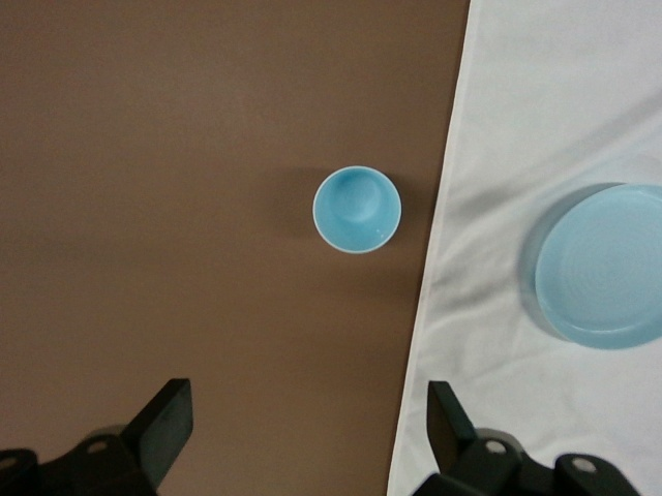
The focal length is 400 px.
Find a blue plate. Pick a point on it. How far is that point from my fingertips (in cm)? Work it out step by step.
Where the fingertips would meet: at (309, 403), depth: about 16.4 cm
Blue plate: at (610, 265), depth: about 43.2 cm
Forward = object depth - fingertip depth = 43.2 - 16.4 = 26.8 cm
Right of the fingertips: about 31.1 cm
Down from the fingertips: about -4.9 cm
Distance = sqrt(forward^2 + right^2 + down^2) = sqrt(26.8^2 + 31.1^2 + (-4.9)^2) = 41.3 cm
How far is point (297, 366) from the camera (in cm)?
48.2
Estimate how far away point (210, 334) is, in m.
0.475
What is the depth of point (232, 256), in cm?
45.0
